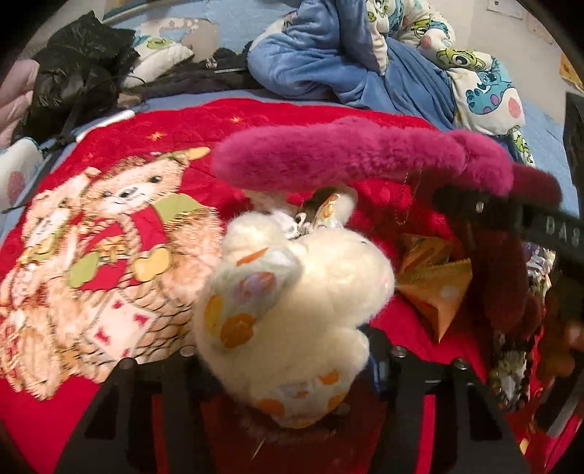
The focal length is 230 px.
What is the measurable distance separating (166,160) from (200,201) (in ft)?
0.34

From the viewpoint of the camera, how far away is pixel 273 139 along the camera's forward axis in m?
0.10

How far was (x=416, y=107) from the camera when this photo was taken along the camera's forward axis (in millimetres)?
514

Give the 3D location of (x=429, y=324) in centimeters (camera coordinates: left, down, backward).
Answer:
(-9.9, 5.4, -13.2)

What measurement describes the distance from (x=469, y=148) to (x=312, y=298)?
125 mm

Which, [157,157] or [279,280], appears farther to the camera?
[157,157]

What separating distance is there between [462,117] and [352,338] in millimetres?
881

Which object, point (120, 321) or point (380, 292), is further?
point (120, 321)

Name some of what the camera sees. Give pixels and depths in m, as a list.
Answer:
- cream plush toy (292, 310): 0.070 m

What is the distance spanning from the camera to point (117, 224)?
0.15 meters

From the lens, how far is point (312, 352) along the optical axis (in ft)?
0.22

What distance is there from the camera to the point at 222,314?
0.221ft

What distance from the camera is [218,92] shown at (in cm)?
52.6

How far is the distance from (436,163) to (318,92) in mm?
548

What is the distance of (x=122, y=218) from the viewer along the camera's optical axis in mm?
158

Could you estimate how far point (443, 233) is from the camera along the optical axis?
0.646ft

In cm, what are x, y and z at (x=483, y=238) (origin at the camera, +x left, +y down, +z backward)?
(-13.1, -0.7, -11.2)
